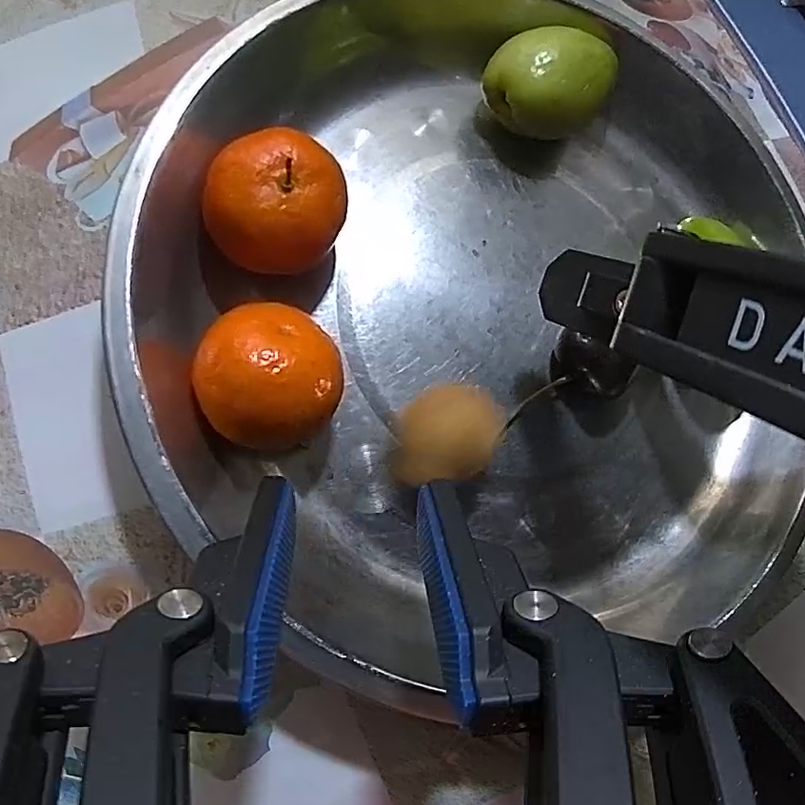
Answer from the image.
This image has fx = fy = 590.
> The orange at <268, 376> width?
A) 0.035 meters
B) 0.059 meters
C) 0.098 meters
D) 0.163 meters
A
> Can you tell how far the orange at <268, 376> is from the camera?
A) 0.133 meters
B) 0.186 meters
A
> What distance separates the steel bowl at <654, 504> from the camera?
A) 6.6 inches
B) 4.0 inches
A
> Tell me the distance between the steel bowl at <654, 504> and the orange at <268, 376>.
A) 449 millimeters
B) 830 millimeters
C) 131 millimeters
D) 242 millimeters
C
